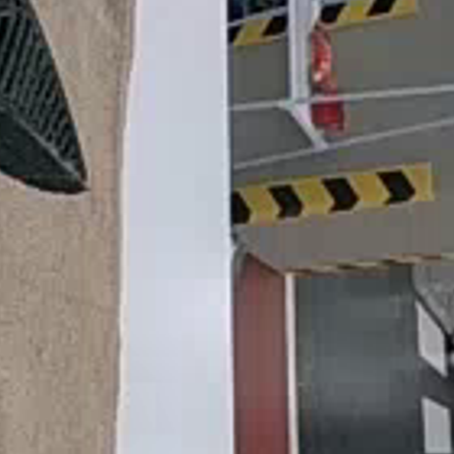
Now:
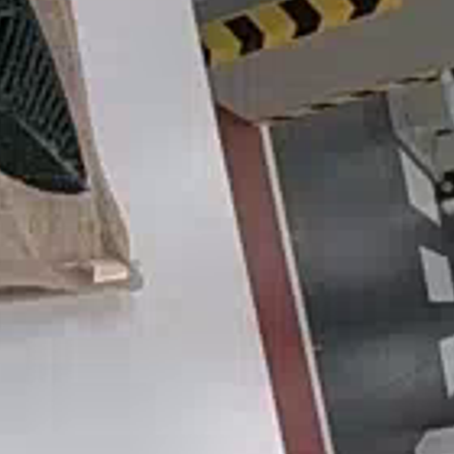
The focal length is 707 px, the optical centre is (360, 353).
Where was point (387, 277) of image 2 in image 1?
[385, 426]
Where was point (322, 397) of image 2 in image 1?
out of view
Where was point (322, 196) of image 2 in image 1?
[335, 342]
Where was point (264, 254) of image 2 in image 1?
[267, 397]
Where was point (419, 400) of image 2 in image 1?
out of view
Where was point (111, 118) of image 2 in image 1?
[130, 418]
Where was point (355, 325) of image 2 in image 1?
out of view
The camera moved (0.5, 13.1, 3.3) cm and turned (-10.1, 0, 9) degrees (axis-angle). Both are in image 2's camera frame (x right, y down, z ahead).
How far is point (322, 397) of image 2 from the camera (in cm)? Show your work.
Match in image 1: out of view, so can't triangulate
Depth by eye ~ 327.2 cm
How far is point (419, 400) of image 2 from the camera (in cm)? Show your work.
Match in image 1: out of view, so can't triangulate
Depth by eye ~ 529.7 cm
